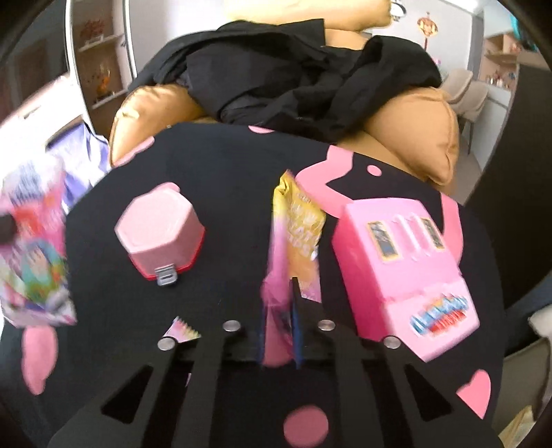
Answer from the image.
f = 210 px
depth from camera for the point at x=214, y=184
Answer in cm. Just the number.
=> 20.6
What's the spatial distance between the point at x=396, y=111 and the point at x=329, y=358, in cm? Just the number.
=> 34.8
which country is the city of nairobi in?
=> nairobi is in kenya.
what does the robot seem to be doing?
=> picking up a wrapper
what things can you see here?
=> pink boxes, shiny wrappers, black cloth, tan cushions, dark gripper
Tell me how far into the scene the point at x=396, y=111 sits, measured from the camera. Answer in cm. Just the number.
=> 25.8
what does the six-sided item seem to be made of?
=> probably plastic
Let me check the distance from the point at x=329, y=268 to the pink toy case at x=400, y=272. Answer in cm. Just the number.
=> 6.2
